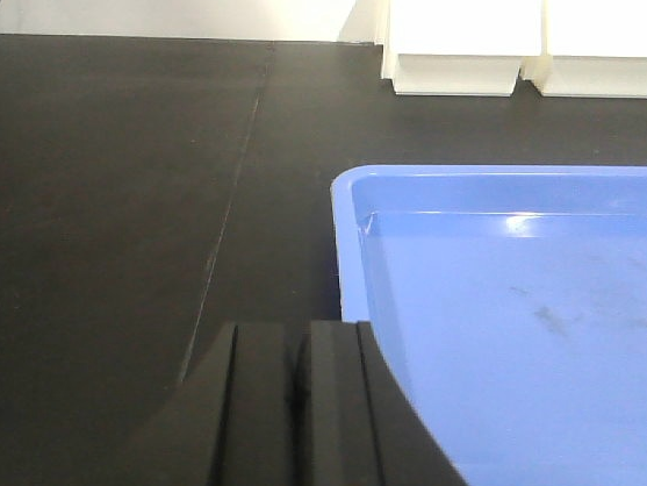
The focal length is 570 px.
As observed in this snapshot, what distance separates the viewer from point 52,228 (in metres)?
0.404

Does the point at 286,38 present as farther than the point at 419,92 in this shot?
Yes

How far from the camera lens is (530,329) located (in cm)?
33.8

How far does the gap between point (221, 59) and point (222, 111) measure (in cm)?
16.2

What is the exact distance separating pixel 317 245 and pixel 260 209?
6.2 centimetres

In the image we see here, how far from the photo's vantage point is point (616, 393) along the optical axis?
0.304m

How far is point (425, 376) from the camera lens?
31.0 cm

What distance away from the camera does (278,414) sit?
87 mm

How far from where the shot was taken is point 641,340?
33.4cm

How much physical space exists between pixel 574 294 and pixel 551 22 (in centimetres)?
35.6

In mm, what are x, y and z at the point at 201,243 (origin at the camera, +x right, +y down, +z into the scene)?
(-85, 0, 398)

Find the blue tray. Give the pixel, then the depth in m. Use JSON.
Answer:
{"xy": [520, 336], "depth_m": 0.333}

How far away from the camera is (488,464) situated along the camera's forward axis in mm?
250

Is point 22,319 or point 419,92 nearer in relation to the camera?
point 22,319

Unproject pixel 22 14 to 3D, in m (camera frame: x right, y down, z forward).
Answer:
(-0.412, -0.313, 0.761)

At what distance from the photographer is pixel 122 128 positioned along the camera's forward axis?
0.543m

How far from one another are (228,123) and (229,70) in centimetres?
15.7

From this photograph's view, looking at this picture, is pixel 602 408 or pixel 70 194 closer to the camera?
pixel 602 408
